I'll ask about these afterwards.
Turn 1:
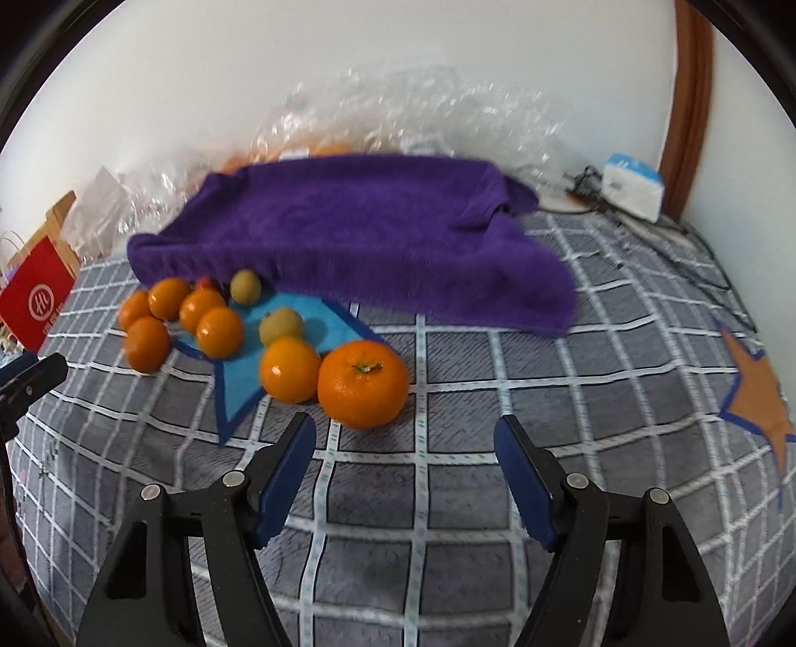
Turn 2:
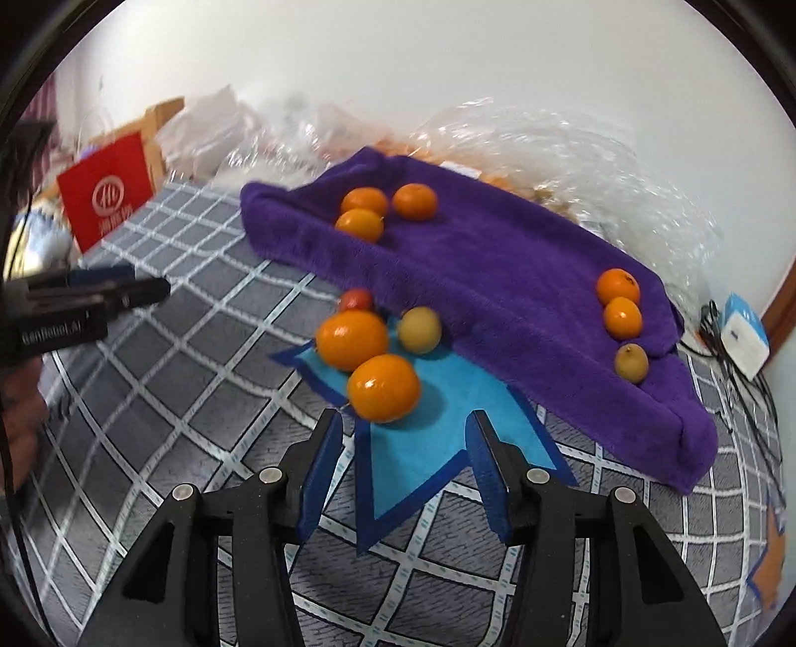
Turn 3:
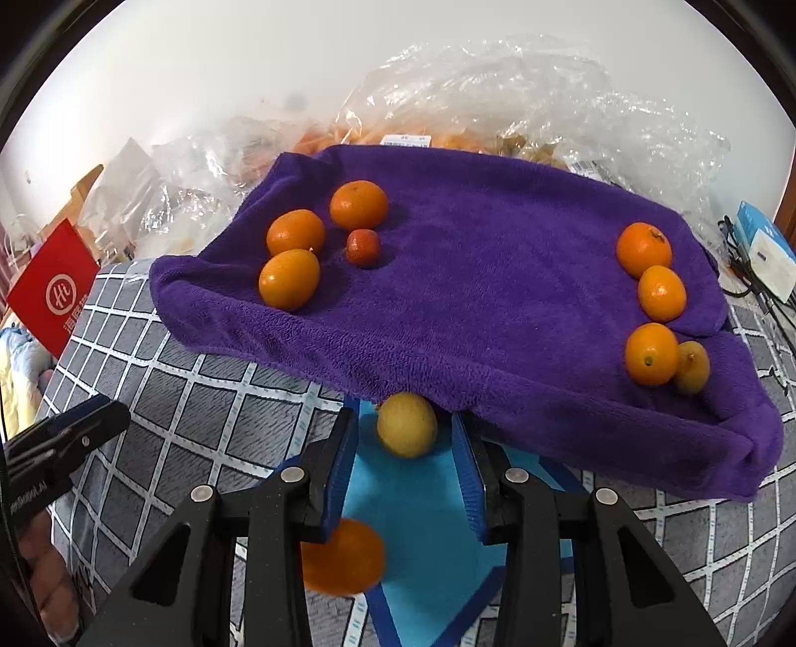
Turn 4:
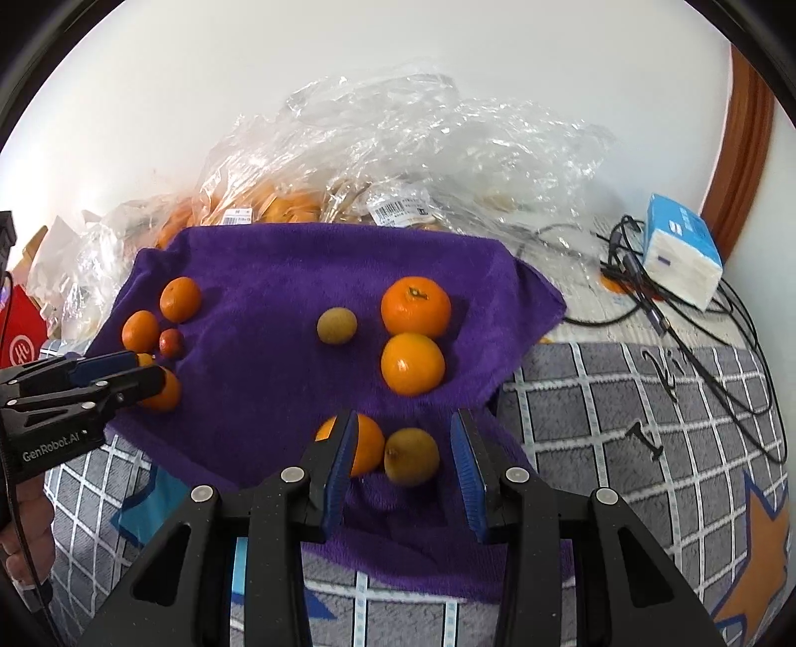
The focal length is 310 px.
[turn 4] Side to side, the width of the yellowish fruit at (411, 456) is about 2.5cm.
